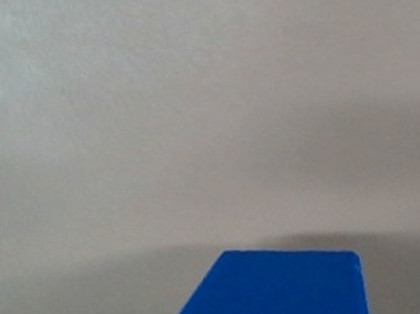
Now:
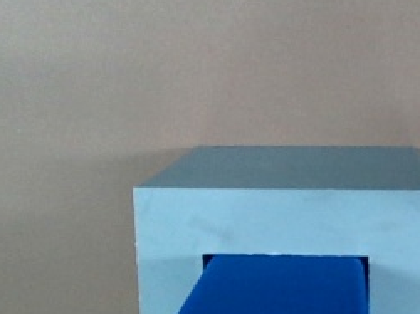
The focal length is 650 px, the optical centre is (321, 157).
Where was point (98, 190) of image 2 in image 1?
out of view
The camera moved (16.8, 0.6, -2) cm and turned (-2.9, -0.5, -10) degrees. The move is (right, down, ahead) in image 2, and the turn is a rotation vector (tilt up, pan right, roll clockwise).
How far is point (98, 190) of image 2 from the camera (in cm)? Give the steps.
Same point in image 1: out of view, so can't triangulate
Depth: about 27.0 cm
